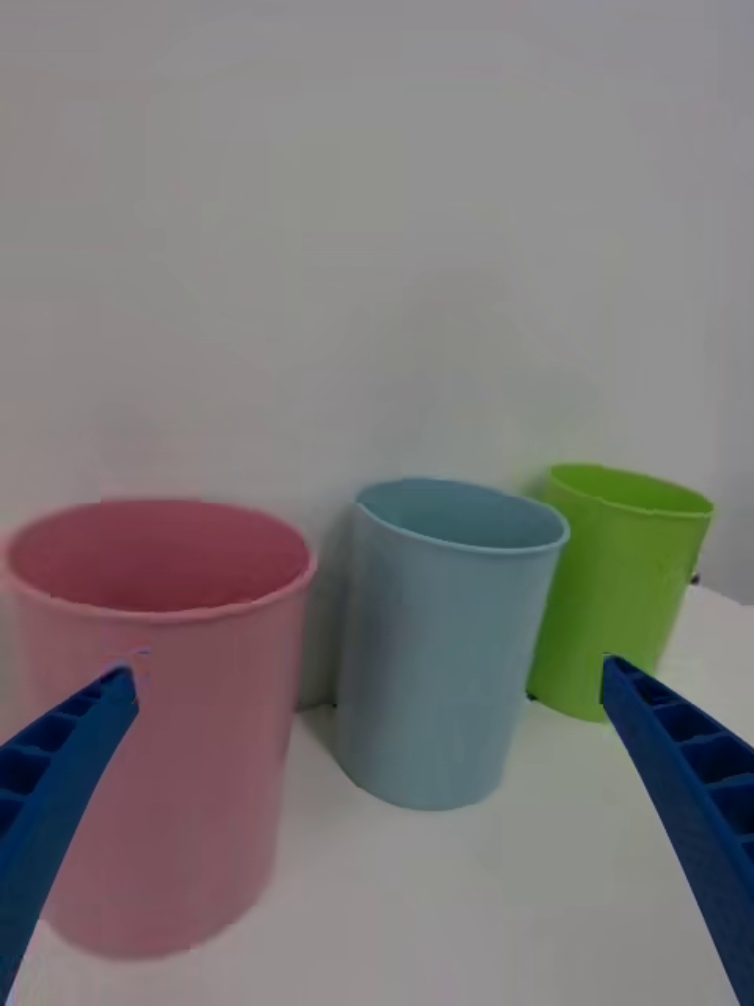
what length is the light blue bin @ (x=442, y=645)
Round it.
approx. 27 cm
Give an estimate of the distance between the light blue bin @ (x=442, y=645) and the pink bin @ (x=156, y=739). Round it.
approx. 20 cm
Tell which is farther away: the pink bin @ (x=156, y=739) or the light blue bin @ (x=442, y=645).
the light blue bin
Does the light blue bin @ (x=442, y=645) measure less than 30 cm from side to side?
yes
